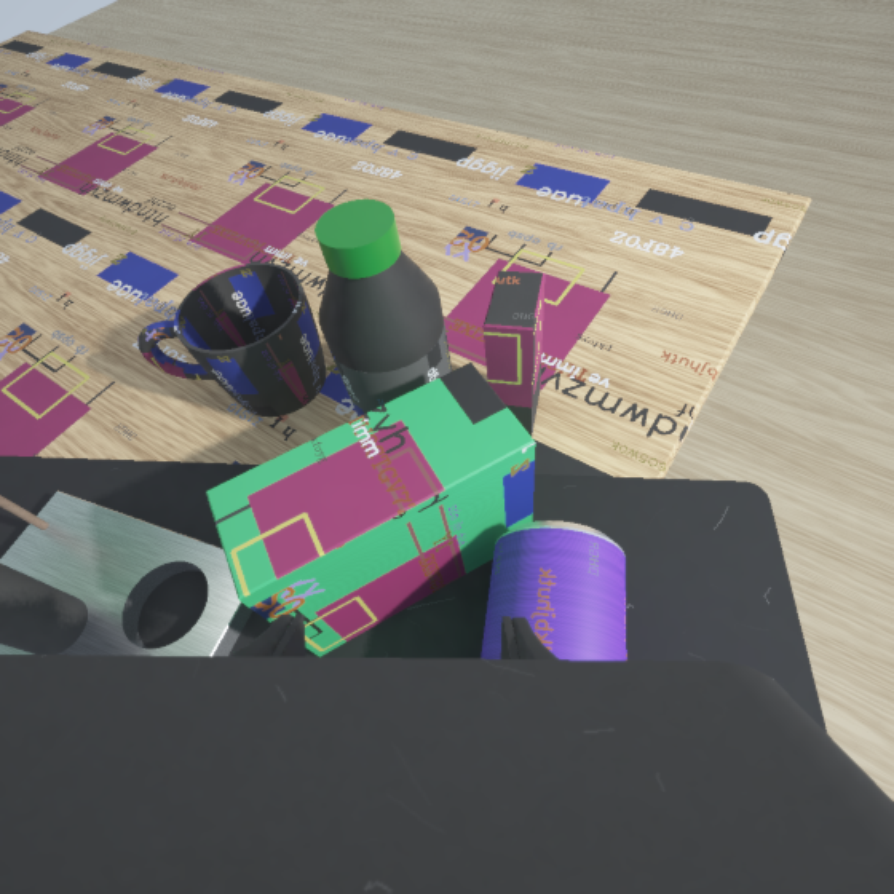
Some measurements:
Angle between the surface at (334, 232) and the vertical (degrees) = 90
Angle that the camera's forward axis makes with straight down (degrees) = 34
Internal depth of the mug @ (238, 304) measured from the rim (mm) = 59
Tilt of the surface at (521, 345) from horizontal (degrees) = 90
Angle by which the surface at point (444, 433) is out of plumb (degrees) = 90
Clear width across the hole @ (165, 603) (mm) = 41
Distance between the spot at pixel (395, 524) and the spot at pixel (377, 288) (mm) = 90
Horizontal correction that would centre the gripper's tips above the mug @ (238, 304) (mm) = 220
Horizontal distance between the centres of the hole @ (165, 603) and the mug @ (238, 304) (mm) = 147
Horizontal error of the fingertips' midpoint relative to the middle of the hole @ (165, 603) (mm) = 143
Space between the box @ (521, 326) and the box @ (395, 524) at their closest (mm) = 21
